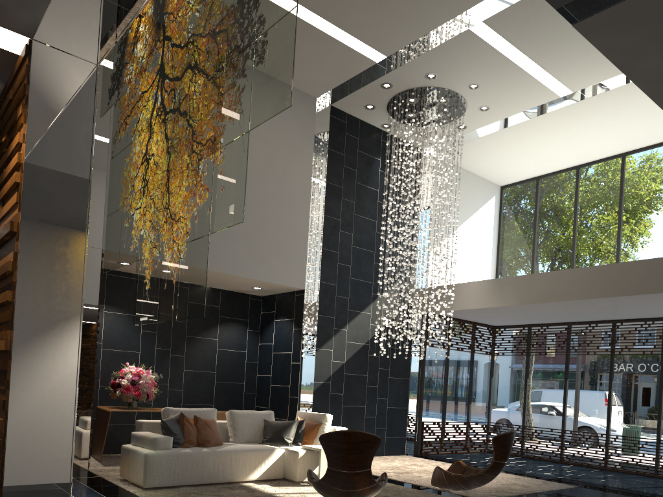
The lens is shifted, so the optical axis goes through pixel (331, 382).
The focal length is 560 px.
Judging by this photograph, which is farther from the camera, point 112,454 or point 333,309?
point 333,309

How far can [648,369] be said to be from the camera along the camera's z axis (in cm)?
992

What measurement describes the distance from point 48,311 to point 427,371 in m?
8.97

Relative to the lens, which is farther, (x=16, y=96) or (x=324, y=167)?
(x=324, y=167)

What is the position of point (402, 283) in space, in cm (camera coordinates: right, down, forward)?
(123, -171, 968)

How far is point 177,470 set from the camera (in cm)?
616

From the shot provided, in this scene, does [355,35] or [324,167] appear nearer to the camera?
[355,35]

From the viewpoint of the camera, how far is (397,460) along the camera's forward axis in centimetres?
988

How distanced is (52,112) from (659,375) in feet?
33.1

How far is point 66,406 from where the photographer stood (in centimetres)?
280

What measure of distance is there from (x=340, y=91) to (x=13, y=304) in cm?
773

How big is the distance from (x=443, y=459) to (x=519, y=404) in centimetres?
254

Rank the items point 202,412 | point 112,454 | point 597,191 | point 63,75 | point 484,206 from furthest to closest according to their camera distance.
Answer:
point 484,206 → point 597,191 → point 112,454 → point 202,412 → point 63,75

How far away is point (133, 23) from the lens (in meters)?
5.25

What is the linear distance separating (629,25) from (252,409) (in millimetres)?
8417

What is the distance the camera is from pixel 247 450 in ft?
22.1

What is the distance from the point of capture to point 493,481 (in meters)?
8.06

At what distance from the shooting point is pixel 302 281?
9060 mm

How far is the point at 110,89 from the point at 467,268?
8010mm

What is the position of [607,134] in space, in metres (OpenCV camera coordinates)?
(4.83, -4.34, 9.77)

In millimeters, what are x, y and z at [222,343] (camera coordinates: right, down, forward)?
(-1881, -666, 9623)

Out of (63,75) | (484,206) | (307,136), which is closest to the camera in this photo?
(63,75)

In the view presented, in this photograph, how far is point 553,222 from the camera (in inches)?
451
